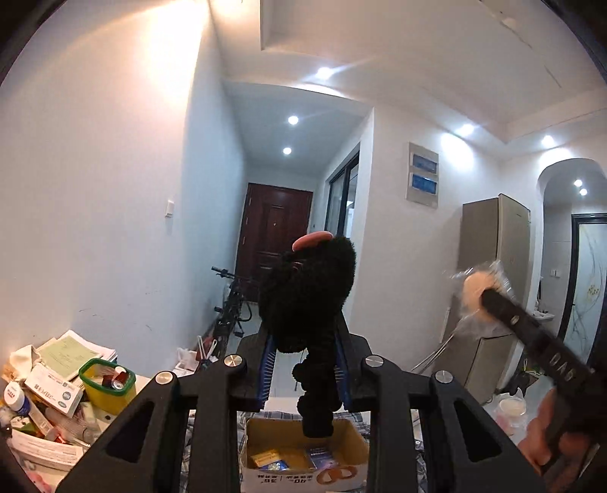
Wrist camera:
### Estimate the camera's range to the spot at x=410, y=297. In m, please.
around 1.66 metres

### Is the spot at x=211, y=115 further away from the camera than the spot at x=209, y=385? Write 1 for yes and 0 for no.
1

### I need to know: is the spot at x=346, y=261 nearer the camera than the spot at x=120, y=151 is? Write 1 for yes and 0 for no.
1

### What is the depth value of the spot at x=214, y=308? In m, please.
around 2.68 metres

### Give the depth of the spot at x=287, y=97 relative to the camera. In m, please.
around 1.65 metres

